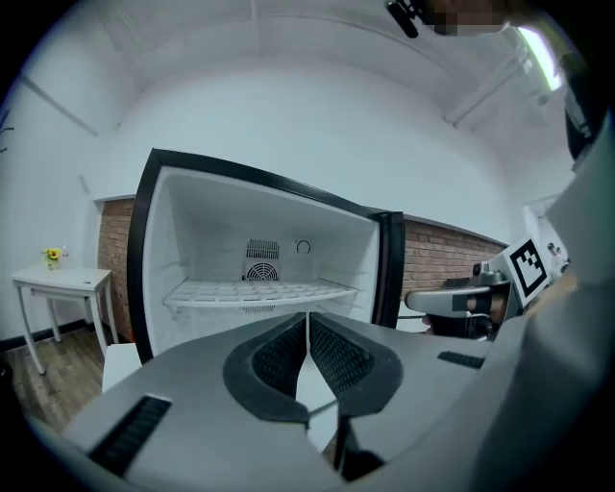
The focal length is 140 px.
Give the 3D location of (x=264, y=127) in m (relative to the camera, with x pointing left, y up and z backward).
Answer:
(0.269, 0.740, -0.753)

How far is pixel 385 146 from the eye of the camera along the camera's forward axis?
83.8cm

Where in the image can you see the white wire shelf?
[255,292]

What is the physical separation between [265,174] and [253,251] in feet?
0.78

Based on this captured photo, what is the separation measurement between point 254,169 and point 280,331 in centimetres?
17.4

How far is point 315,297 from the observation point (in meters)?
0.26

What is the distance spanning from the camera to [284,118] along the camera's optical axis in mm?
775

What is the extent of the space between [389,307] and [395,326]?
4.8 centimetres

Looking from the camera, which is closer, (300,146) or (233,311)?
(233,311)

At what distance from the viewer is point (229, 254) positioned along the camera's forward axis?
1.089ft

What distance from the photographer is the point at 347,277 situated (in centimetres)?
34.6

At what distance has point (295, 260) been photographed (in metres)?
0.42

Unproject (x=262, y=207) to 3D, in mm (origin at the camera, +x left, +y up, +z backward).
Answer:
(71, 59, -221)

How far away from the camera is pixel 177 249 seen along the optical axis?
0.19 m

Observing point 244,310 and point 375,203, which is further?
point 375,203

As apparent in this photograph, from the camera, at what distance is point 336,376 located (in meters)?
0.07

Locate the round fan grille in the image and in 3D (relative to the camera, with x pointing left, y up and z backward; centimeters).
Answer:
(261, 271), at (11.8, -7.1, -36.3)

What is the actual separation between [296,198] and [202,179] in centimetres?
12.0
